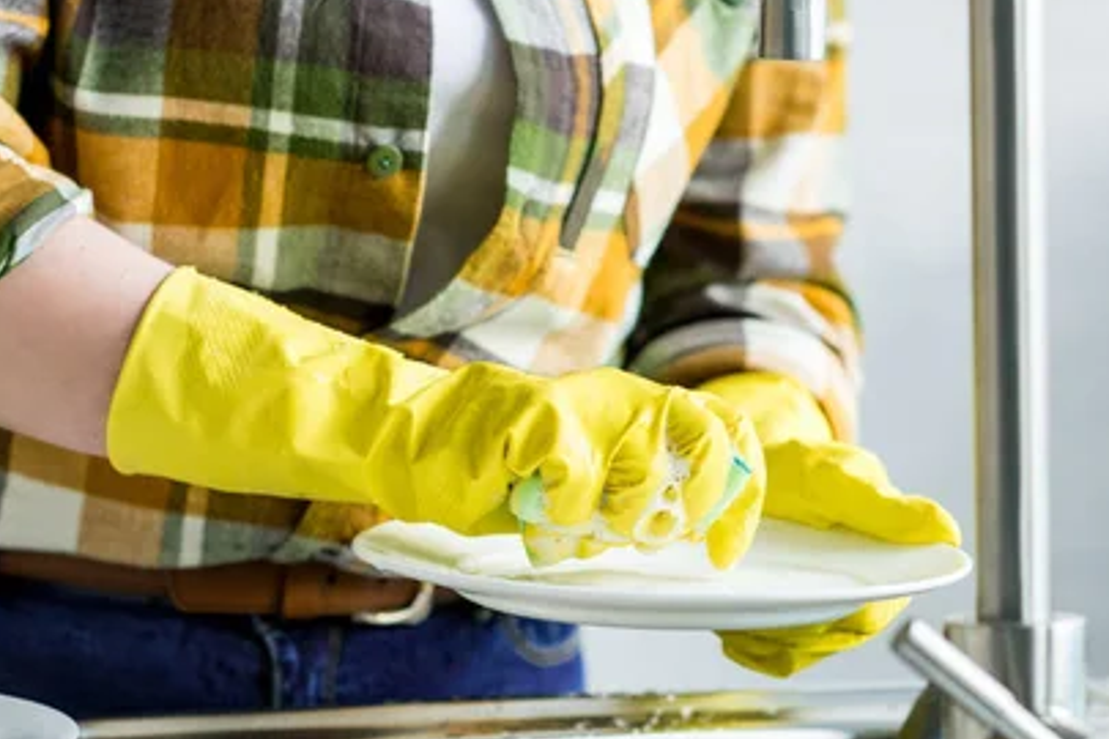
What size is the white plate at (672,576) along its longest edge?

roughly 24 centimeters

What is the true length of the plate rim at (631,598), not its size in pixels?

roughly 23 centimeters

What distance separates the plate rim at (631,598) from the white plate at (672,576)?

roughly 11 centimeters

